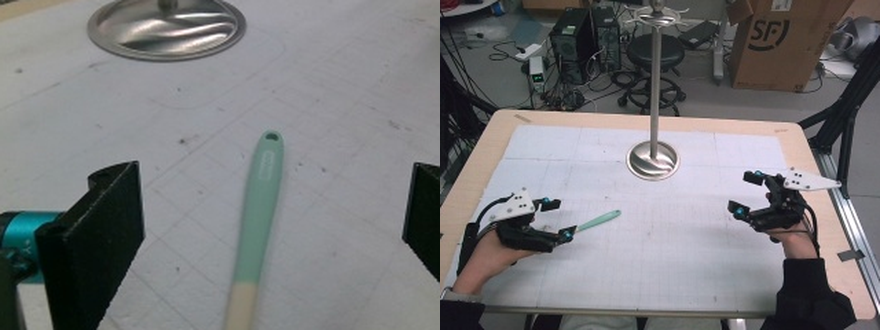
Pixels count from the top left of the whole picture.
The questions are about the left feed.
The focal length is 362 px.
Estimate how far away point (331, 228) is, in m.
0.189
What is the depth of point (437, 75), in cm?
30.6
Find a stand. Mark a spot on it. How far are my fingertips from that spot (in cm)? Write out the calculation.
Where the fingertips would meet: pixel (269, 189), depth ≈ 11.4 cm
Stand: pixel (166, 22), depth ≈ 33.3 cm
Ahead = object depth - fingertip depth = 33.3 - 11.4 = 21.9 cm
Right of the fingertips ≈ -7.7 cm
Down from the fingertips ≈ -14.1 cm
Total distance = √(ahead² + right² + down²) = √(21.9² + (-7.7)² + (-14.1)²) = 27.2 cm
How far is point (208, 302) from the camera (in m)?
0.158
